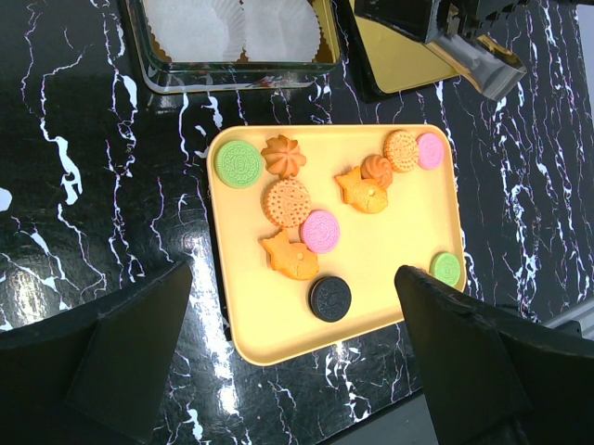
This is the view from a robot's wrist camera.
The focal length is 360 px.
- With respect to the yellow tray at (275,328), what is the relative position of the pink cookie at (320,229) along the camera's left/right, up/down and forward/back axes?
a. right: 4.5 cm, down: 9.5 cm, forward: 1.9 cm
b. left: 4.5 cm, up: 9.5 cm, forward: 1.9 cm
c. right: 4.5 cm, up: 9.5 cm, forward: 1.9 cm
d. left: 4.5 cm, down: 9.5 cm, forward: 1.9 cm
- c
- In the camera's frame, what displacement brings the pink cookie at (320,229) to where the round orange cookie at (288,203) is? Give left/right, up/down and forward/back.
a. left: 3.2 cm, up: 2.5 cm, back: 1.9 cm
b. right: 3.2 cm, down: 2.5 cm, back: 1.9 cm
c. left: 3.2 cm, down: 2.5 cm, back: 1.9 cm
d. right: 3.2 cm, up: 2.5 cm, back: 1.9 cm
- a
